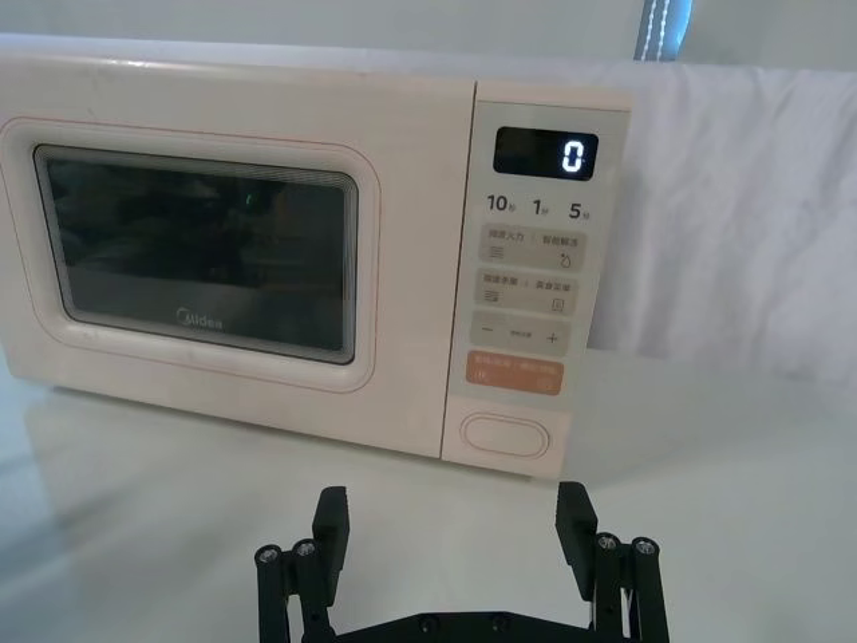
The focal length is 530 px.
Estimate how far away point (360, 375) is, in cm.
35.4
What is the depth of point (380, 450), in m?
0.389
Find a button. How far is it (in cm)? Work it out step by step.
Pixel: (510, 436)
Edge pixels: (463, 429), (547, 442)
Size in pixels = sqrt((547 - 463)^2 + (442 - 429)^2) = 85 px
Actual size: about 5.6 cm
Depth = focal length * actual size / size in pixels = 530 * 5.6 / 85 = 34.9 cm
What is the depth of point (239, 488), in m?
0.341
